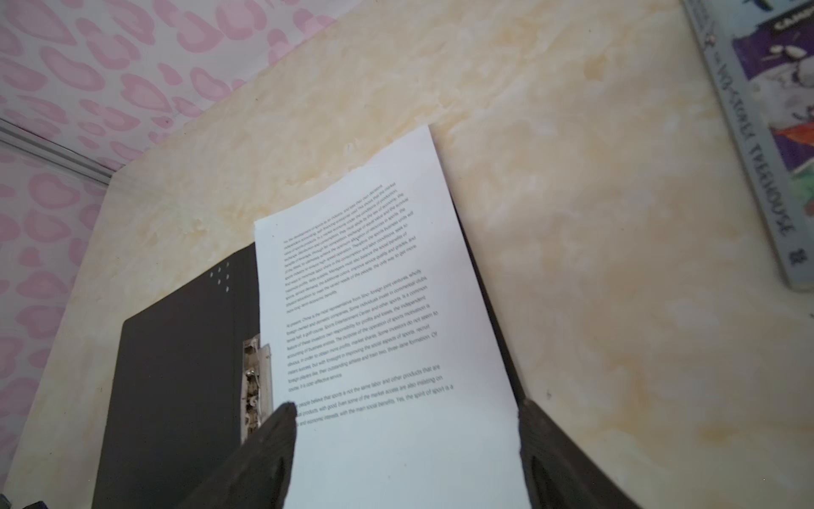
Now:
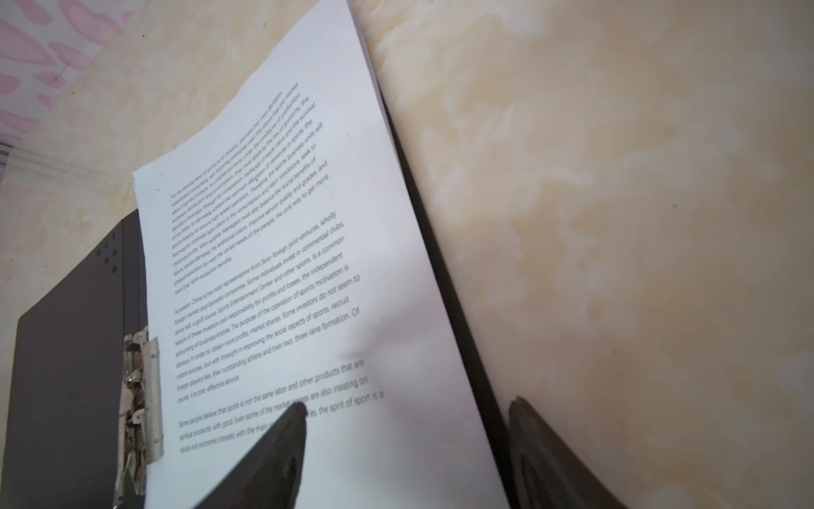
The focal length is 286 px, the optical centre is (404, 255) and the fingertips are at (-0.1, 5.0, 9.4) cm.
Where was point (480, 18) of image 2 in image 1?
[515, 123]
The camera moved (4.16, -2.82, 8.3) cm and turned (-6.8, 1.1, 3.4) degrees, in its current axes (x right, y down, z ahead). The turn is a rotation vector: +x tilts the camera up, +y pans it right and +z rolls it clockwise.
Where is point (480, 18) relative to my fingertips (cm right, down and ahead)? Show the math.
Same point in image 1: (515, 123)
Lens distortion: small
Corrected for the turn = (515, 123) rotated by (6.8, -1.1, -3.4) degrees = (506, 74)
Parallax in y = 74 - 18 = 56 px
Pixels from centre = 74 - 255 = -181 px
Depth = (focal length * move down - pixels from centre * move ahead) / parallax = (286 * (-2.82) - (-181) * 8.3) / 56 = (-806.52 - (-1502.3)) / 56 = 695.78 / 56 = 12.4 cm
Right of the camera ~ 3.3 cm
Down from the camera ~ -9.6 cm
From the fingertips = (right, down, depth) - fingertips = (3.3, -9.6, 12.4) - (-0.1, 5.0, 9.4) = (3.4, -14.6, 3.0) cm
Between the fingers? no
